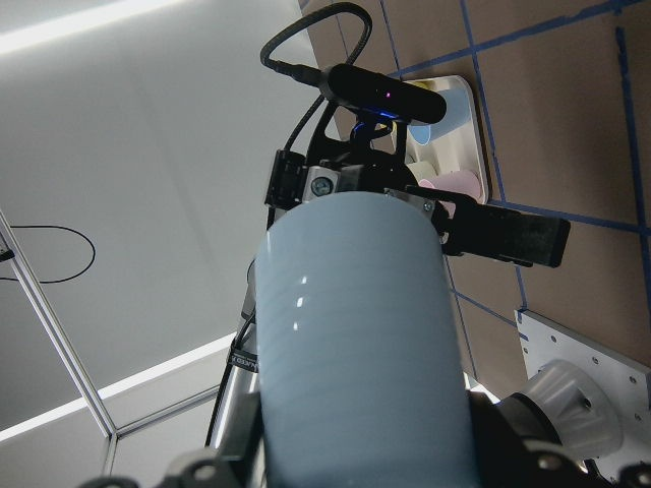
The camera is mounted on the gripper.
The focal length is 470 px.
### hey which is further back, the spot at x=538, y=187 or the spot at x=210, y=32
spot at x=210, y=32

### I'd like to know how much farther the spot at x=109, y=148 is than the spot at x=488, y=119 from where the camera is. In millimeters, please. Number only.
1127

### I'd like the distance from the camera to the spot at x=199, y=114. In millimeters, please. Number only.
1872

